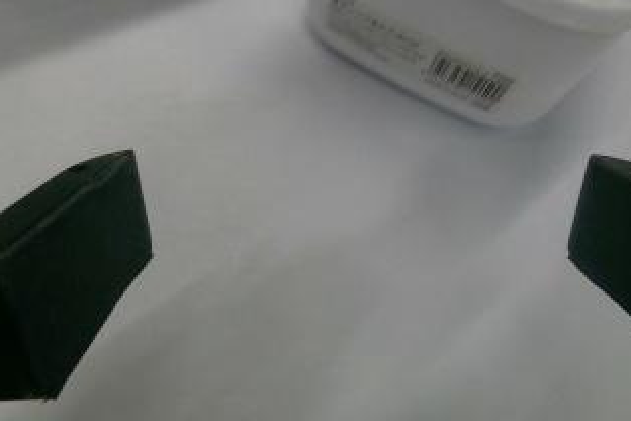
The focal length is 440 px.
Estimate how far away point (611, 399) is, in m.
0.127
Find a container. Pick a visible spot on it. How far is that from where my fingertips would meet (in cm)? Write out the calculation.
Where the fingertips would meet: pixel (369, 186), depth ≈ 11.2 cm
Container: pixel (496, 19), depth ≈ 13.1 cm
Forward = object depth − fingertip depth = 13.1 − 11.2 = 1.9 cm
Right of the fingertips ≈ 4.0 cm
Down from the fingertips ≈ -5.0 cm
Total distance = √(forward² + right² + down²) = √(1.9² + 4.0² + (-5.0)²) = 6.7 cm
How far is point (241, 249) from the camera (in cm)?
13.4
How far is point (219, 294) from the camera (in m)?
0.127
